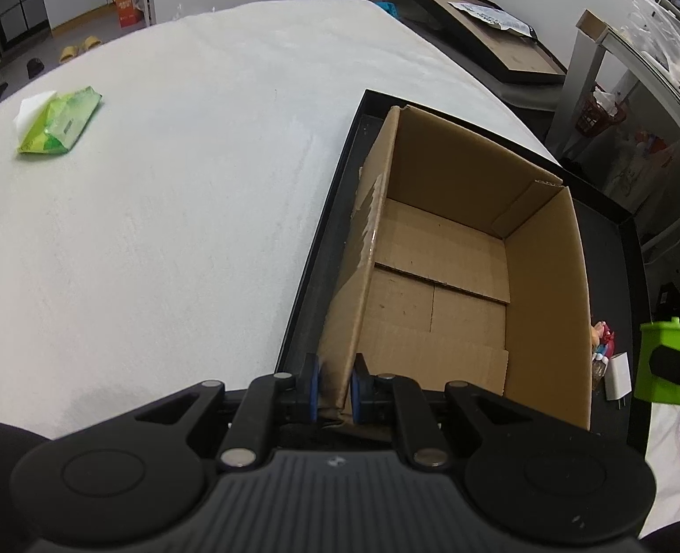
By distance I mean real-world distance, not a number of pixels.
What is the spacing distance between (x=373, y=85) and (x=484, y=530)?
439 millimetres

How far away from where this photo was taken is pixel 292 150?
0.295 m

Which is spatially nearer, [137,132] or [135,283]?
[135,283]

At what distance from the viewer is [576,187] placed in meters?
0.328

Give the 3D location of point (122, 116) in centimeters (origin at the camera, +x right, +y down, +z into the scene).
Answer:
(-25.5, -19.0, 29.1)

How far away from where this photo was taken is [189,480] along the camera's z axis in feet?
0.158

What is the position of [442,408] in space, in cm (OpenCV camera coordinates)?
(3.2, 4.1, 9.4)

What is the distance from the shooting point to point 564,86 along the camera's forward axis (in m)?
0.400

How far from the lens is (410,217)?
0.881 ft

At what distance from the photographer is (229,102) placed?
318 mm

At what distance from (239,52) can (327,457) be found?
0.492 meters

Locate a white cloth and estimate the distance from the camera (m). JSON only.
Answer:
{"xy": [171, 200], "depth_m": 0.252}

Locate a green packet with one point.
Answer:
(58,120)

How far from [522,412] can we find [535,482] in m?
0.031

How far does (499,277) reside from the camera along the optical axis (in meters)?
0.260

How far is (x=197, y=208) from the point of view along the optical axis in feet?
0.827

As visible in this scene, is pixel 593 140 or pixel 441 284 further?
pixel 593 140

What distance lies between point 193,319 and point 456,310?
7.70 inches

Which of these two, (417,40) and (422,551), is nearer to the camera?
(422,551)
